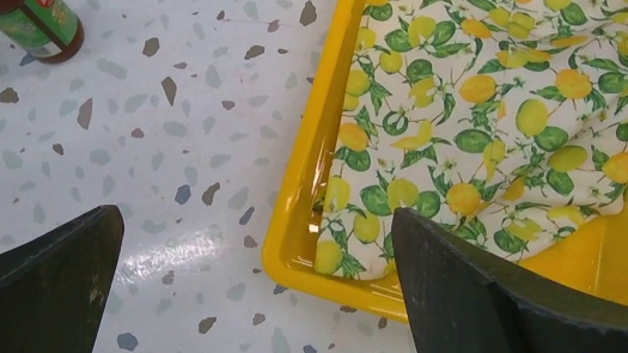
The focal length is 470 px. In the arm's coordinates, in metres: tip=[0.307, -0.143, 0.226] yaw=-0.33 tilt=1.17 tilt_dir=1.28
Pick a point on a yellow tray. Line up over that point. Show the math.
Yellow tray: pixel (607, 261)
Spot straight below the gripper: (285, 256)
Error right in the picture ≈ 0.226 m
Error up in the picture ≈ -0.002 m
Picture right, in the arm's axes = (cos(yaw), sin(yaw)) = (cos(-0.33), sin(-0.33)) = (0.946, -0.324)
Picture up, in the arm's axes = (-sin(yaw), cos(yaw)) = (0.324, 0.946)
Move = error right * picture right + error up * picture up = 0.226 * (0.946, -0.324) + (-0.002) * (0.324, 0.946) = (0.213, -0.075) m
Target = tip + move = (0.307, -0.143) + (0.213, -0.075) = (0.520, -0.218) m
Length of the move = sqrt(0.213^2 + (-0.075)^2) = 0.226 m
Lined up already (within 0.02 m)? 0.226 >= 0.02, so no
